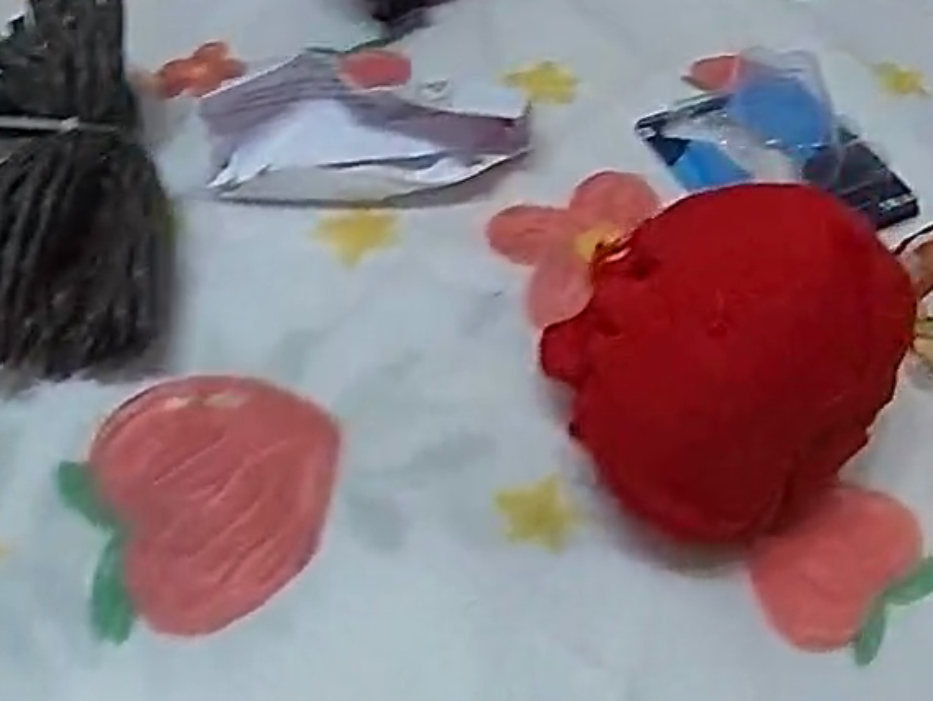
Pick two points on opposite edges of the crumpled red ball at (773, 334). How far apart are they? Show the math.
Actual span ≈ 7.8 cm
Edge pixels: (587, 456), (893, 256)
Apparent span = √((893 − 587)² + (456 − 256)²) = 366 px
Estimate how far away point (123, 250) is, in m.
0.264
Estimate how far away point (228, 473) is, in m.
0.259
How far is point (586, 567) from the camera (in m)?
0.243
